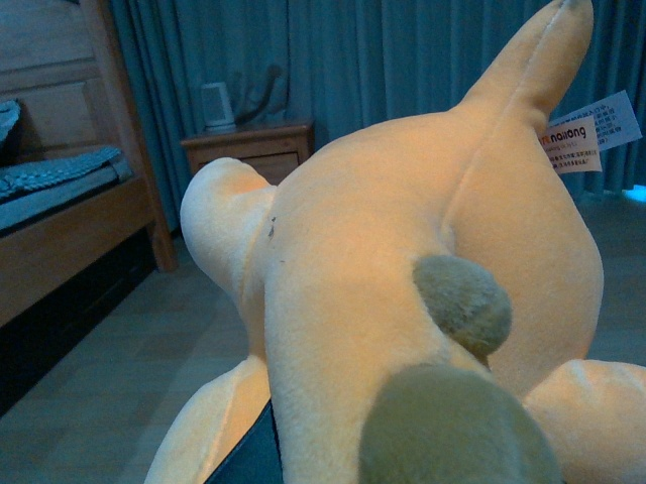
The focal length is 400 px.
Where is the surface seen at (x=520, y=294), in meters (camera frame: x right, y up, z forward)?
(0.059, -0.014, 0.119)

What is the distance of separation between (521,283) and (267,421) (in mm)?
86

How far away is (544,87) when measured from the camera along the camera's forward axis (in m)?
0.149

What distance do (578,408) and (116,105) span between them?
1.250 metres

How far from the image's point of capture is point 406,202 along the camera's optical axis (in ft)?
0.328

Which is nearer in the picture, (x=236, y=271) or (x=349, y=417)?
(x=349, y=417)

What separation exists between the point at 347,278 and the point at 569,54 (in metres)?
0.142

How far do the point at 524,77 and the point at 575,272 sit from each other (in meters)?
0.076

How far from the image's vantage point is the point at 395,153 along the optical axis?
12.1 cm

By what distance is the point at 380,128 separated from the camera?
137 millimetres

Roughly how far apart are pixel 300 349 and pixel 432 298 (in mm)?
25

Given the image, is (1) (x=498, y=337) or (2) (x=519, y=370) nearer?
(1) (x=498, y=337)

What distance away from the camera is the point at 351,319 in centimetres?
6.8

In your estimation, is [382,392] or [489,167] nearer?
[382,392]

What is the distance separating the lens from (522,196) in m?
0.130

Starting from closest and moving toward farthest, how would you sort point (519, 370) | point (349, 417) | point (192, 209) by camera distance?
point (349, 417) → point (519, 370) → point (192, 209)

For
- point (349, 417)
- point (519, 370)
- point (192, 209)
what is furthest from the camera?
point (192, 209)

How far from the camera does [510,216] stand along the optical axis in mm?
125

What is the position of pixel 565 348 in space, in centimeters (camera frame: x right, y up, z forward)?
(7.6, -3.2, 12.4)

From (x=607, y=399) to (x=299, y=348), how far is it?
0.096 metres

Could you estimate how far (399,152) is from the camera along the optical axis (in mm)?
122

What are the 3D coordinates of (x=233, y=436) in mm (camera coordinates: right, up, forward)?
(-23, -48, 102)

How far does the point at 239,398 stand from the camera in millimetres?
112
